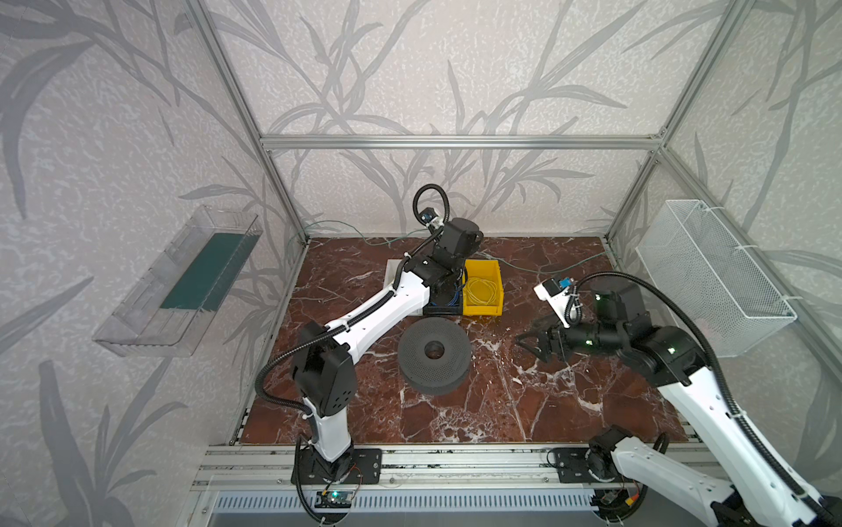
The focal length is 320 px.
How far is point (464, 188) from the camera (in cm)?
112.6
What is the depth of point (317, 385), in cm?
48.1
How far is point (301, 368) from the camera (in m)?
0.49
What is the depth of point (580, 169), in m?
1.07
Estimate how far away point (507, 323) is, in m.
1.00
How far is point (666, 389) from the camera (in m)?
0.46
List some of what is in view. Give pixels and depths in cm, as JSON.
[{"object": "grey perforated spool", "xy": [434, 354], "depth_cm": 93.1}]
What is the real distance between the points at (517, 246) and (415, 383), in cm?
64.2
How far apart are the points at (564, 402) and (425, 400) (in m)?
0.37
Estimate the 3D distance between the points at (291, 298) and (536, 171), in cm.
91.2
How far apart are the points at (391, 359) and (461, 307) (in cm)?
25.3
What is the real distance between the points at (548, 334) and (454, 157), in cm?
67.6
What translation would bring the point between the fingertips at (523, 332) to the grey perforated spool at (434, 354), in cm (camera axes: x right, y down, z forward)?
-19.1, 12.0, 26.4
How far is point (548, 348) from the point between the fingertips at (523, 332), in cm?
9.8
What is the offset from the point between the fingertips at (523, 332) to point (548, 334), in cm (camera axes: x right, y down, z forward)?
1.9, -1.7, -10.1
